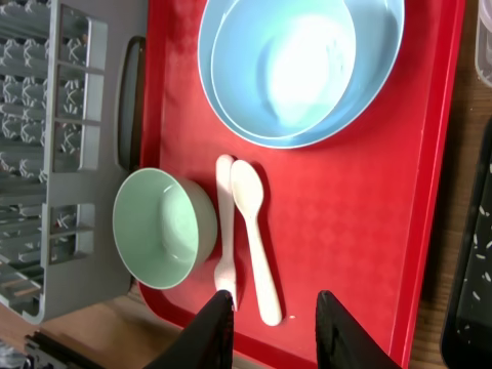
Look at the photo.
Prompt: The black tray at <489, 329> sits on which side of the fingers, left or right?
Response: right

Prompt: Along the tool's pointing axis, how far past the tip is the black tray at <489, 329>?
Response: about 10.1 centimeters

